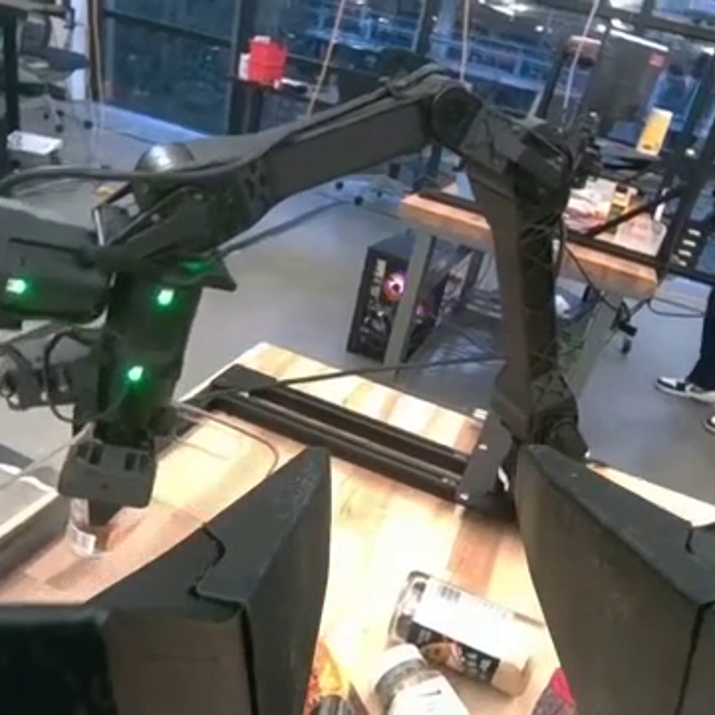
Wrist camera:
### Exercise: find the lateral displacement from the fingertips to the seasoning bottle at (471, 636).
Should be 2.4 inches right.

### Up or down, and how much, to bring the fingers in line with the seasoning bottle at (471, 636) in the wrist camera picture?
Moving 12.1 inches down aligns it.

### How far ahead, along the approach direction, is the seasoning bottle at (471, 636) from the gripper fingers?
11.5 inches ahead.

